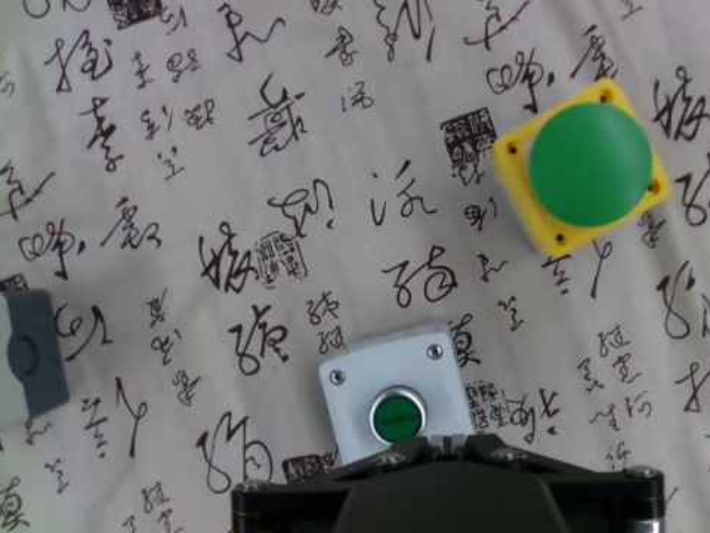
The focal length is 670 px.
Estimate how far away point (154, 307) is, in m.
0.406
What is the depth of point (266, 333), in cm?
40.6
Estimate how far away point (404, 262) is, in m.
0.409
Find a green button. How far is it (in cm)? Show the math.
Location: (589, 157)
Opposite edges: (530, 165), (651, 165)
Span in the image = 651 - 530 = 121 px
True span ≈ 5.8 cm
Distance = focal length · true span / span in the image = 670 · 5.8 / 121 = 32.1 cm
